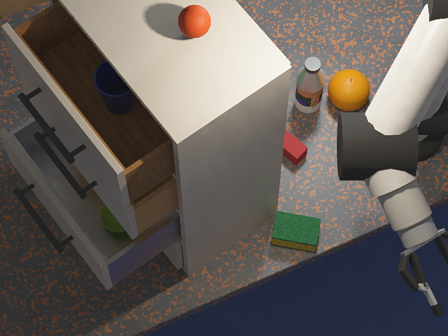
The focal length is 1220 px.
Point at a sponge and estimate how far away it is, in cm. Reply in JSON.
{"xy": [295, 231], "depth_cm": 229.8}
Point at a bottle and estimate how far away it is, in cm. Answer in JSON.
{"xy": [309, 87], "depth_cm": 232.9}
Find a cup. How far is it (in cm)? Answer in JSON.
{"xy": [113, 89], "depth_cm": 195.1}
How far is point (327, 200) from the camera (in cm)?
236.4
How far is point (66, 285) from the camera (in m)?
2.294
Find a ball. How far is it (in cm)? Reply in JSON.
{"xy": [194, 21], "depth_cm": 179.2}
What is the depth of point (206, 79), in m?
1.805
